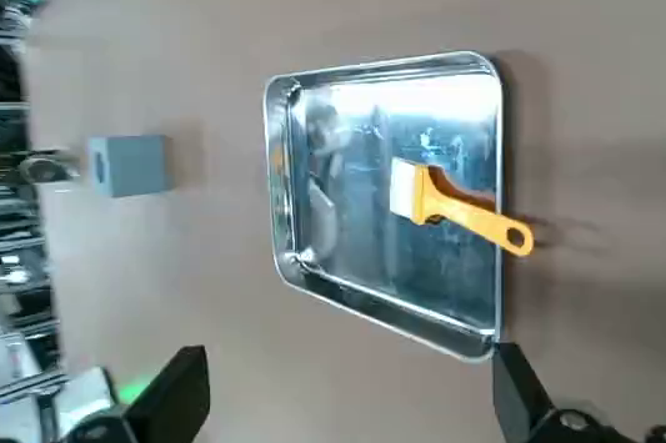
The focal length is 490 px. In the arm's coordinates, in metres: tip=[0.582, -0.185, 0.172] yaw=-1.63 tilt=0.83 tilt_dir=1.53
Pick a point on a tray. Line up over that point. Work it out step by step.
Tray: at (425, 281)
Spot straight below the gripper: (594, 244)
Gap right in the image ≈ -0.127 m
Gap up in the image ≈ -0.054 m
Image right, in the arm's axes = (cos(yaw), sin(yaw)) = (cos(-1.63), sin(-1.63)) = (-0.059, -0.998)
Image up, in the arm's axes = (-sin(yaw), cos(yaw)) = (0.998, -0.059)
Move = gap right * image right + gap up * image up = -0.127 * (-0.059, -0.998) + (-0.054) * (0.998, -0.059) = (-0.046, 0.130) m
Target = tip + move = (0.582, -0.185) + (-0.046, 0.130) = (0.536, -0.055) m
Length of the move = sqrt((-0.046)^2 + 0.130^2) = 0.138 m
Lined up to begin with (within 0.02 m)? 0.138 >= 0.02, so no
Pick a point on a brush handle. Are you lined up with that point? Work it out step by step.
Brush handle: at (492, 225)
Spot straight below the gripper: (594, 244)
Gap right in the image ≈ -0.050 m
Gap up in the image ≈ 0.007 m
Image right, in the arm's axes = (cos(yaw), sin(yaw)) = (cos(-1.63), sin(-1.63)) = (-0.059, -0.998)
Image up, in the arm's axes = (-sin(yaw), cos(yaw)) = (0.998, -0.059)
Move = gap right * image right + gap up * image up = -0.050 * (-0.059, -0.998) + 0.007 * (0.998, -0.059) = (0.010, 0.049) m
Target = tip + move = (0.582, -0.185) + (0.010, 0.049) = (0.592, -0.136) m
Length of the move = sqrt(0.010^2 + 0.049^2) = 0.050 m
Lined up (within 0.02 m)? 0.050 >= 0.02, so no
